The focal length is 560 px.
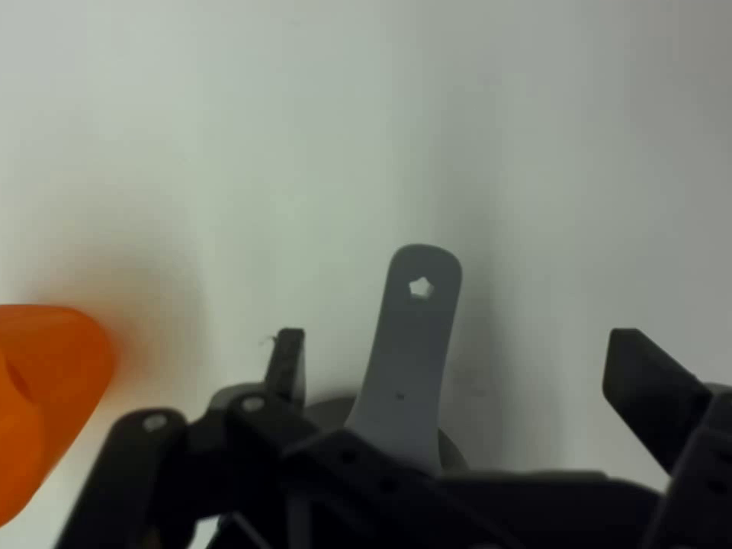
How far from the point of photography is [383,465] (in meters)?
0.091

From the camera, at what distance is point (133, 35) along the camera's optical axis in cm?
23.9

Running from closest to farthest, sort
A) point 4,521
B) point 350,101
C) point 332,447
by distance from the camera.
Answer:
point 332,447 → point 4,521 → point 350,101

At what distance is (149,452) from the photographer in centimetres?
9.8

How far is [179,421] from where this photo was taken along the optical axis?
0.356ft

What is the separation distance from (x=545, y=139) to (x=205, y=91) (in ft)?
0.488

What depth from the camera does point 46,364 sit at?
0.196 m

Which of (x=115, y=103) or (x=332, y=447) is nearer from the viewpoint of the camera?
(x=332, y=447)

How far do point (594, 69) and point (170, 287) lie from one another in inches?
8.20

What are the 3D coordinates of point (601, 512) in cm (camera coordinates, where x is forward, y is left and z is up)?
(9.0, -3.7, -3.8)

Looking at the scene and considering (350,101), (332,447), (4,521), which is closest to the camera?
(332,447)

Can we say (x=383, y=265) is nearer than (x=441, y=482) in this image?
No

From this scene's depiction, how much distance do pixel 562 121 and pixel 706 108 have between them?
0.059 meters

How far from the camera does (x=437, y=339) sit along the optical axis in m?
0.169

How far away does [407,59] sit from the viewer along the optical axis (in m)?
0.240

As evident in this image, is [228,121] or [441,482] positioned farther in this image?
[228,121]

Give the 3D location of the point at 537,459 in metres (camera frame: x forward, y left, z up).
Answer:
(0.262, -0.079, -0.086)

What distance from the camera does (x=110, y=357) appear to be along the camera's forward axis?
0.255 metres

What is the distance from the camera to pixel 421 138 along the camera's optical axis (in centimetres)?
24.4

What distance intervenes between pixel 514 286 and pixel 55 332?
0.193 meters

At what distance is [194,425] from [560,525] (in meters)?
0.072

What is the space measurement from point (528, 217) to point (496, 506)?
0.177 meters

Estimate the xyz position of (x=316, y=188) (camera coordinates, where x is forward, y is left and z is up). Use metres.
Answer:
(0.248, 0.022, 0.038)
